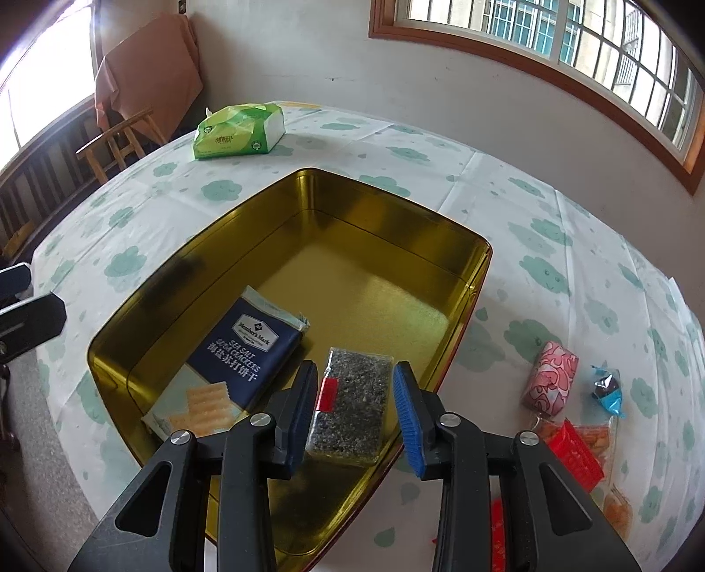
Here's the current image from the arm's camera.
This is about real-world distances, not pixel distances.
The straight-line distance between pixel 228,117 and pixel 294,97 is 1.234 m.
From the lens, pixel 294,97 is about 1.204 m away.
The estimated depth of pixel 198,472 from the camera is 0.059 m.
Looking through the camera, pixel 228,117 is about 0.322 m away.
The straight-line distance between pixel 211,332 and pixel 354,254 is 0.131 m.
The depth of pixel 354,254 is 0.230 m.
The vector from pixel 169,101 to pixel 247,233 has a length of 2.205 m.
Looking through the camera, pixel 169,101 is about 1.274 m away.
